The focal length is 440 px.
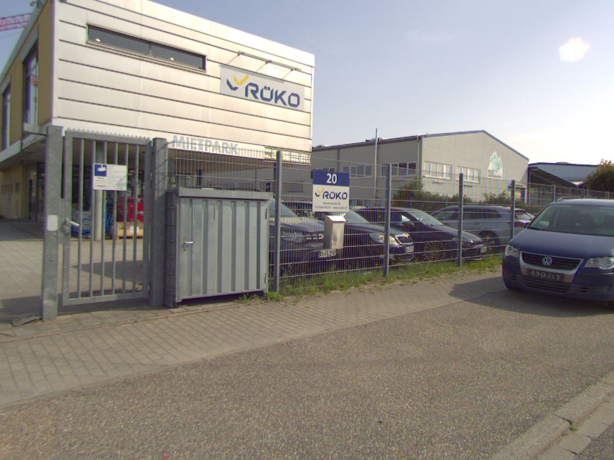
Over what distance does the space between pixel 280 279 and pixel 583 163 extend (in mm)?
67054

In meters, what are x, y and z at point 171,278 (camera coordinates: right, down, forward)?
(-1.74, 0.60, 5.73)

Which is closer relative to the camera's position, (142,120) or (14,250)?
(14,250)

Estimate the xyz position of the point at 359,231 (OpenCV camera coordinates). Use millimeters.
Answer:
(929, 31, 7746)

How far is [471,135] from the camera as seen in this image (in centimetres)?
4100

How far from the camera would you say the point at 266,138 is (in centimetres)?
1800

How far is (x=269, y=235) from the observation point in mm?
7225

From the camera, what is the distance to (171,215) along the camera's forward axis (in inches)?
225

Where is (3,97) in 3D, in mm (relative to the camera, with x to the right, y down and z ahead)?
(-16340, -6869, 23853)

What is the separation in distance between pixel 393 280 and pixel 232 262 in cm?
321

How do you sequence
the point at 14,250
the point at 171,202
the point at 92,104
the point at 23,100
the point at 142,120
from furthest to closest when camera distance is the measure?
the point at 23,100, the point at 142,120, the point at 92,104, the point at 14,250, the point at 171,202

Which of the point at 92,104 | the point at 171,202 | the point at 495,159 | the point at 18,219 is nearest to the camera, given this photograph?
the point at 171,202

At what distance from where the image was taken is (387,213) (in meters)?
8.20

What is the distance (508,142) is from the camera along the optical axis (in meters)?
45.5

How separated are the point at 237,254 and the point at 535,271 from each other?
4.48 metres

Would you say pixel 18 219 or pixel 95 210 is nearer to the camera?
pixel 95 210

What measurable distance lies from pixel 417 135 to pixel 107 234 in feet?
111

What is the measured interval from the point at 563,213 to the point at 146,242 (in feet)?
25.0

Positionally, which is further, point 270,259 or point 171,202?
point 270,259

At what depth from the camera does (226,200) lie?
22.9 ft

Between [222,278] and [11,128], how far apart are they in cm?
1976

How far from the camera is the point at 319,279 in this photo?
7417mm

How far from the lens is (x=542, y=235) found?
7040mm
